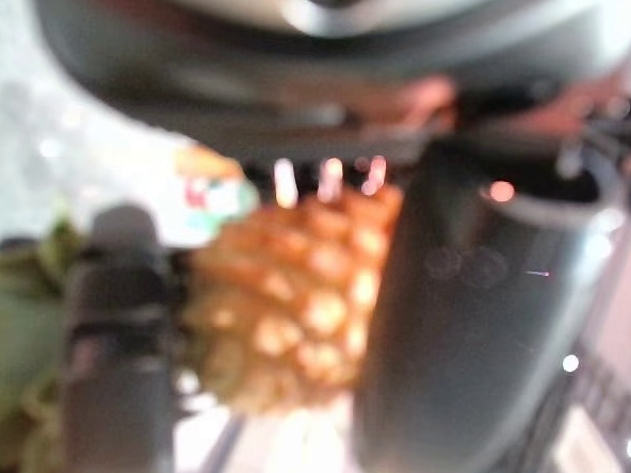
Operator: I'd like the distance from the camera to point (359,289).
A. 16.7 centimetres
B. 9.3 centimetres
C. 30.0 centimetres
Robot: B
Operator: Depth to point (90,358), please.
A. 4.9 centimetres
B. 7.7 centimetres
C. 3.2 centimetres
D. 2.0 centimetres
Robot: B
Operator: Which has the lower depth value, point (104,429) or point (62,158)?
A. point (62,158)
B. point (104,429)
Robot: B
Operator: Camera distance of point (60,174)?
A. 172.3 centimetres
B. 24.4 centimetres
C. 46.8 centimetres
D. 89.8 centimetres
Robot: C
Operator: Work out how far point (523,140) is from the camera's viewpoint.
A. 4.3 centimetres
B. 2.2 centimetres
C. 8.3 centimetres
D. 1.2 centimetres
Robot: A
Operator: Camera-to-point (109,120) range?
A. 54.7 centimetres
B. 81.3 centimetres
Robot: A
